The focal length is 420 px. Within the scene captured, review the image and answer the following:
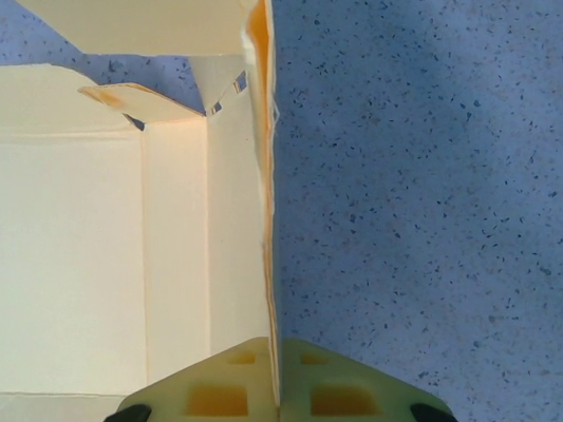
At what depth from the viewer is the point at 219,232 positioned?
20.3 cm

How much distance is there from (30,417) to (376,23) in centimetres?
29.8

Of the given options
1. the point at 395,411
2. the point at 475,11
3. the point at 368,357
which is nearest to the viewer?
the point at 395,411

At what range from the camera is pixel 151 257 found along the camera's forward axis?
21.4 cm

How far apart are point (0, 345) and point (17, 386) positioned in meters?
0.024

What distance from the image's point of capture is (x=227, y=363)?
0.077m

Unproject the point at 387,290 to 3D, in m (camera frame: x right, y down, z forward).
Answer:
(0.061, 0.046, 0.242)

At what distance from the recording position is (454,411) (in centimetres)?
23.9

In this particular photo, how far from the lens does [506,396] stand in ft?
0.794

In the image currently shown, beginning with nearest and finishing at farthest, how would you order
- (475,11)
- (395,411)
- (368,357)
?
1. (395,411)
2. (368,357)
3. (475,11)

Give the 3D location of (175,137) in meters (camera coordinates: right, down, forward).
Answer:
(-0.054, -0.038, 0.210)

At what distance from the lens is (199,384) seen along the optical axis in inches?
2.79

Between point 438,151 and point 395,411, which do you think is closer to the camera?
point 395,411

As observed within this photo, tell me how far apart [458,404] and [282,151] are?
17.9 centimetres

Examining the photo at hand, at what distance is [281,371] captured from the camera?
0.074 metres

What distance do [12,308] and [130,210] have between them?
0.272 feet

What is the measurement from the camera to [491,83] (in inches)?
10.09

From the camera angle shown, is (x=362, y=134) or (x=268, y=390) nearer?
(x=268, y=390)

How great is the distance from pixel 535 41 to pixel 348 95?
0.126 m

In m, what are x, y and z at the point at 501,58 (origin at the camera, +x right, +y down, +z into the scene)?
(0.137, -0.096, 0.258)

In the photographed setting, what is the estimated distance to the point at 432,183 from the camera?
0.249 m

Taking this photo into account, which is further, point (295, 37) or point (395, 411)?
point (295, 37)

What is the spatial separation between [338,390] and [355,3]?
0.805 ft
